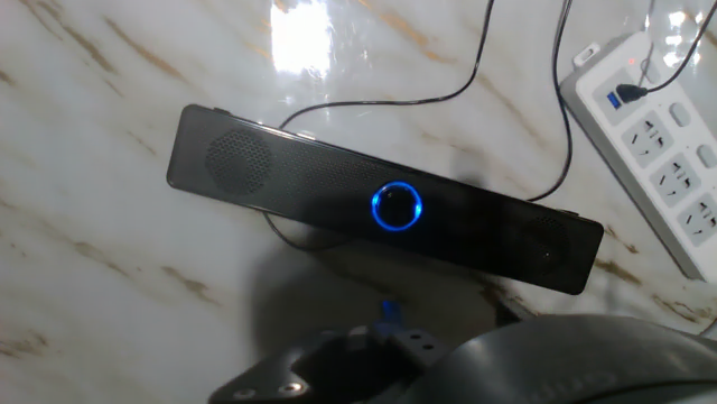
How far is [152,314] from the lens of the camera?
16.50 inches

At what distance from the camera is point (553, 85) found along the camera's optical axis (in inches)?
16.32

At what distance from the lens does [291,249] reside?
42.0 cm

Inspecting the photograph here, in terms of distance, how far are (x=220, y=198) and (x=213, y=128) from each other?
47 millimetres

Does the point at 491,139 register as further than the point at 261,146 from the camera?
Yes

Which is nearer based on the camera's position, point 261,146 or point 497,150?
point 261,146

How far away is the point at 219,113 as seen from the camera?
0.34m

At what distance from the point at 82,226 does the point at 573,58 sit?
413mm

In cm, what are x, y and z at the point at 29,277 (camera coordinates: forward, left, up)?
(40.5, 26.8, -5.8)

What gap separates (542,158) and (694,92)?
0.14 metres

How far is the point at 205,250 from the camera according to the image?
413 mm

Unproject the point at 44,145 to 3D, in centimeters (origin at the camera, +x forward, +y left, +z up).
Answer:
(38.8, 24.5, 4.5)

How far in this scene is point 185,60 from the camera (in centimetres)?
38.6

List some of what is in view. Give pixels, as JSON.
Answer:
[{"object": "thin black cable", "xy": [449, 95]}]

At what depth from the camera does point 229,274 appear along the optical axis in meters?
0.42

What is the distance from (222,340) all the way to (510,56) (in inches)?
13.09

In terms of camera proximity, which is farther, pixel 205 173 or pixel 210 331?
pixel 210 331

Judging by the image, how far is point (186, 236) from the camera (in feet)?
1.34
